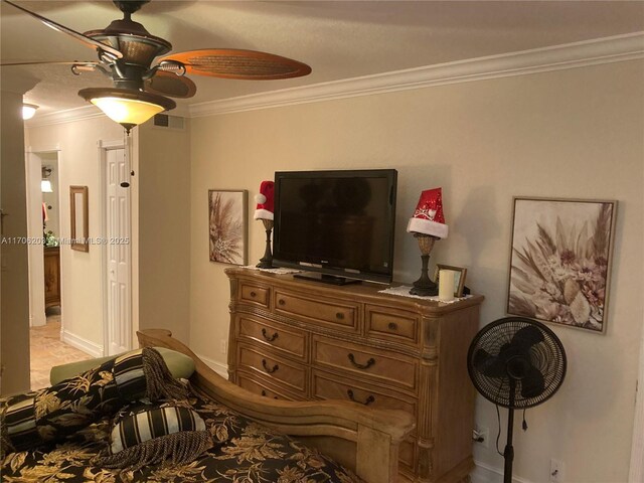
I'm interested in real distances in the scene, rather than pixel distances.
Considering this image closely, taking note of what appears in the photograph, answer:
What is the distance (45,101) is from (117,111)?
144 inches

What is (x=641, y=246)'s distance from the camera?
2.39 meters

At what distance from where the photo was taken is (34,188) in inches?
236

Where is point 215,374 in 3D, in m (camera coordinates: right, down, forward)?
(-0.51, 0.64, 2.39)

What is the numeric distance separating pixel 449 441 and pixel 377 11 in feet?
7.23

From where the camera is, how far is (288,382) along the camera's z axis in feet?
10.9

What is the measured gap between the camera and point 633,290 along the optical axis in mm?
2422

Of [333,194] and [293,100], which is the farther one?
[293,100]

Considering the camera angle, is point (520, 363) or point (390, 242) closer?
point (520, 363)

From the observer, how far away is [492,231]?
2.88 metres

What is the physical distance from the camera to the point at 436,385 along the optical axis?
259 cm

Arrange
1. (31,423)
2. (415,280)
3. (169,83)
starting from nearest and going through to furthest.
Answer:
1. (31,423)
2. (169,83)
3. (415,280)

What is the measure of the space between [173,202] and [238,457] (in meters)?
3.36

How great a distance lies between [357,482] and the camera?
177 cm

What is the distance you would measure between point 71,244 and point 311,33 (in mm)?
4245

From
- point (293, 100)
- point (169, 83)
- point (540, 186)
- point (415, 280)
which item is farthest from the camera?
point (293, 100)

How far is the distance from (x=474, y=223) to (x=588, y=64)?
1.00 m

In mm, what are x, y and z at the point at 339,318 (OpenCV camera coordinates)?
(105, 459, 2977)

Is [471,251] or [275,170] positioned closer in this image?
[471,251]

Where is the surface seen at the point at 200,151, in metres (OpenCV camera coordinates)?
(-1.15, -0.85, 4.73)

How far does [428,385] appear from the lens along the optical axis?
2.59 m

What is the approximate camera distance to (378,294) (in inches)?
111

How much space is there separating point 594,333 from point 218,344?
3.19 m
